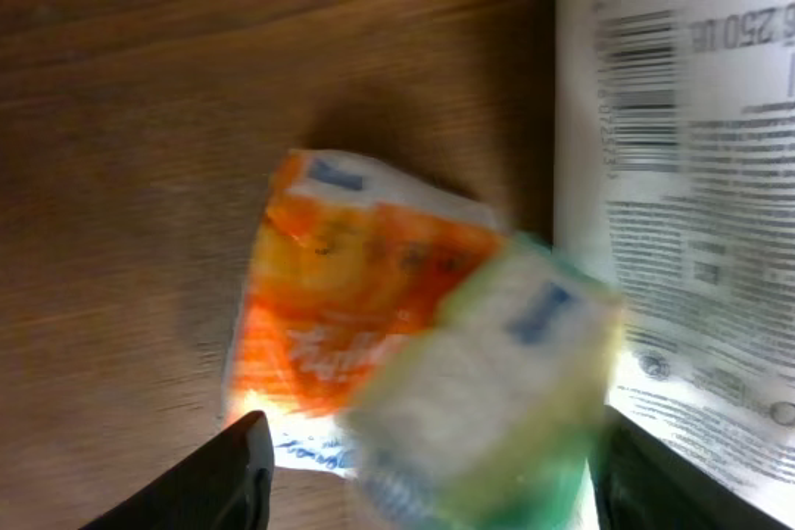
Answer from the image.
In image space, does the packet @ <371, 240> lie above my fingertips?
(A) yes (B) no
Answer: (A) yes
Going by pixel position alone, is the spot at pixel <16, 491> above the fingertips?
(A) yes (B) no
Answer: (B) no
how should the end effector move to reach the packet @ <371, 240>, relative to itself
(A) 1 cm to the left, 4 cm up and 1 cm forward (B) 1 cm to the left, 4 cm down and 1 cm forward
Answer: (A) 1 cm to the left, 4 cm up and 1 cm forward
